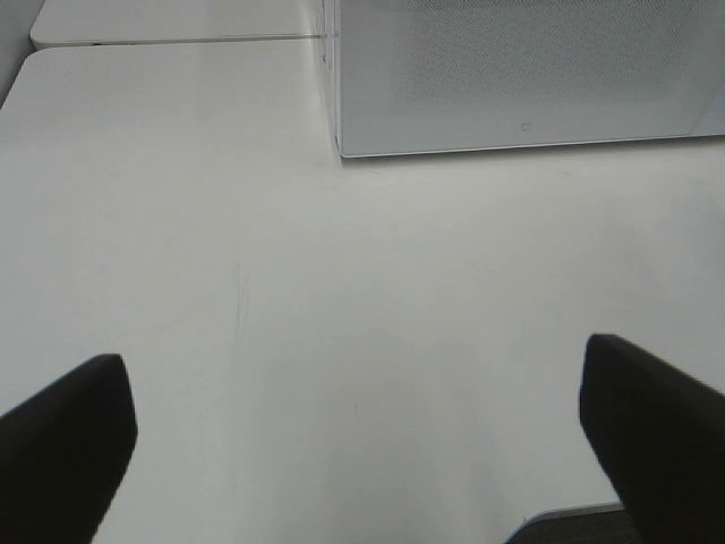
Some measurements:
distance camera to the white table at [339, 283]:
45.8 centimetres.
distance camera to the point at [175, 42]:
70.0 centimetres.
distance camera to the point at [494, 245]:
48.6 centimetres.
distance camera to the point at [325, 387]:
39.8 centimetres.
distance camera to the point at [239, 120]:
59.9 centimetres.
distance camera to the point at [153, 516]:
34.1 centimetres.
